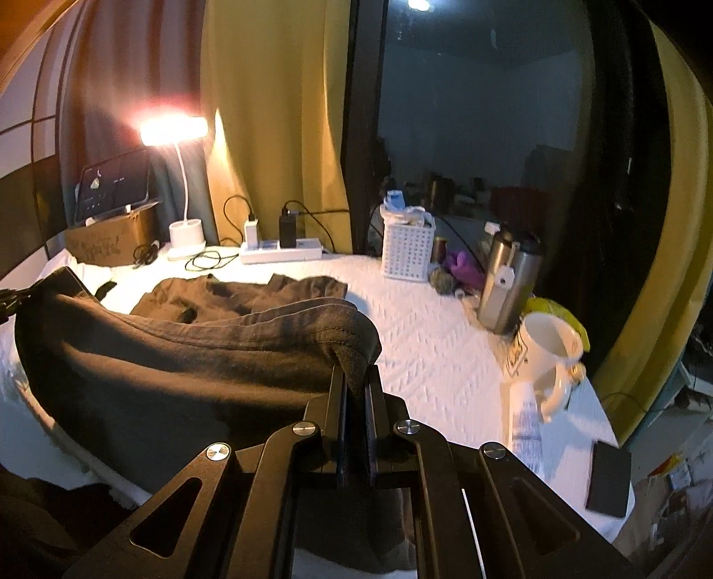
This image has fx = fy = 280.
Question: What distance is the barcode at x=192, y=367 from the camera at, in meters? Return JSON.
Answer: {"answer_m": null}

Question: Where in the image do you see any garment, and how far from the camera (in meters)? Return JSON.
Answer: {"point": [187, 356], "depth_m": 0.138}

